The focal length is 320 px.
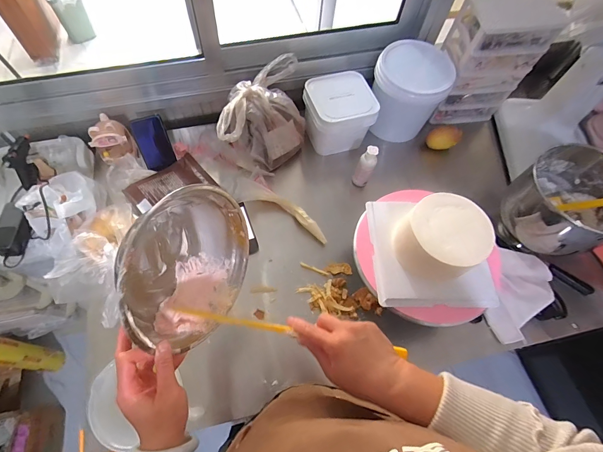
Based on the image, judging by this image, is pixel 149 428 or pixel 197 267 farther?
pixel 197 267

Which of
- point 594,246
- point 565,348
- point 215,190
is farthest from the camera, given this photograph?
point 565,348

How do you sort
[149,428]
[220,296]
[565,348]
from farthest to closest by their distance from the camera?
[565,348], [220,296], [149,428]

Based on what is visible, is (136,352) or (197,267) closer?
(136,352)

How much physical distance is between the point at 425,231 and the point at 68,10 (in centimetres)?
253.8

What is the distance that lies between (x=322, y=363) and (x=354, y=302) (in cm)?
34.3

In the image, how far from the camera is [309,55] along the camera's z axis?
97.1 centimetres

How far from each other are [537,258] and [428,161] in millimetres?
373

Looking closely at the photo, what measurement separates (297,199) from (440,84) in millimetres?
479

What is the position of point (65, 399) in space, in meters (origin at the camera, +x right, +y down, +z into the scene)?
(-0.937, 0.686, 1.206)

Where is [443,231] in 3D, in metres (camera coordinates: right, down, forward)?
(0.240, 0.010, 0.571)

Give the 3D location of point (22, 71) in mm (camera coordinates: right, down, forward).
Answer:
(-1811, -1002, 1962)

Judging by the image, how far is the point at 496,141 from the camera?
3.262 feet

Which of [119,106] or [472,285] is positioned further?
[119,106]

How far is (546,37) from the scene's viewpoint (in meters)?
0.798

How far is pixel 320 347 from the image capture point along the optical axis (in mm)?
405

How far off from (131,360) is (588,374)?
1534 millimetres

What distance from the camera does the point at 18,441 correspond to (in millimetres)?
951

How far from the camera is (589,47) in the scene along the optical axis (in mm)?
863

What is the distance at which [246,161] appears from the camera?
2.789ft

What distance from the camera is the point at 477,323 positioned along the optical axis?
0.750 metres

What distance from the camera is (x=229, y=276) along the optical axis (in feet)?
1.716

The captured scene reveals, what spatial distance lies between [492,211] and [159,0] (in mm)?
2570
